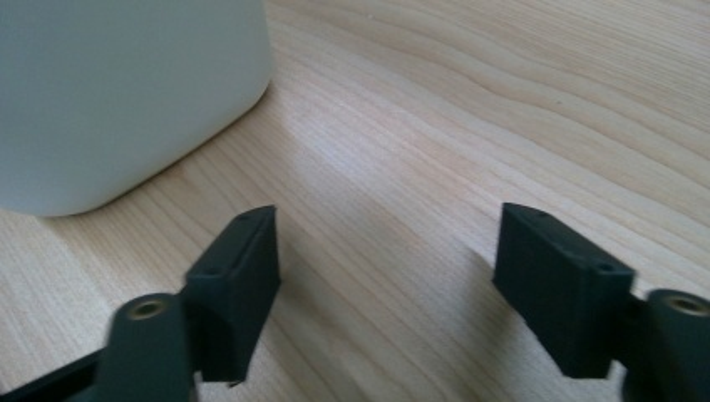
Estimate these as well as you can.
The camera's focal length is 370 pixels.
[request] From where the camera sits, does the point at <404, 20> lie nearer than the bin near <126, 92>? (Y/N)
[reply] N.
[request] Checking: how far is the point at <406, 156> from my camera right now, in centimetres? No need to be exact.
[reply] About 13 centimetres.
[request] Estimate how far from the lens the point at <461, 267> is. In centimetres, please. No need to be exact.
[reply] About 11 centimetres.
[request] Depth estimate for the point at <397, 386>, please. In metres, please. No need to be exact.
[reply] About 0.09 metres.
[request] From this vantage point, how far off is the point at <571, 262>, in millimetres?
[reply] About 64 millimetres.
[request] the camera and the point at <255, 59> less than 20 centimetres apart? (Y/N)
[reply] Y.
